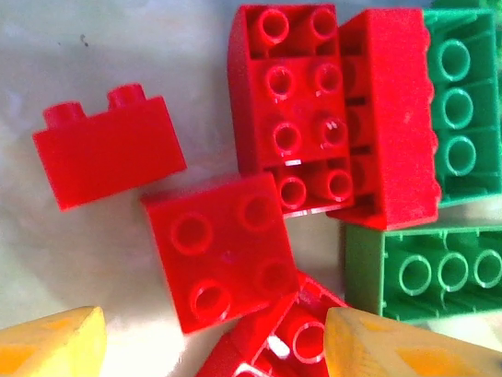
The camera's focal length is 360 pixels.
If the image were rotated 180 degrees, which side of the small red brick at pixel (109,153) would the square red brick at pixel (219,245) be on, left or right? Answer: left
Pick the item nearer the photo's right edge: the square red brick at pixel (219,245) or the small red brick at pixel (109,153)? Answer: the square red brick
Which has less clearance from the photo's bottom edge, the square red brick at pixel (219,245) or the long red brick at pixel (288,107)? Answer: the square red brick
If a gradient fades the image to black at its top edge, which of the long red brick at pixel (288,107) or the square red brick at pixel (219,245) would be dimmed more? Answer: the long red brick
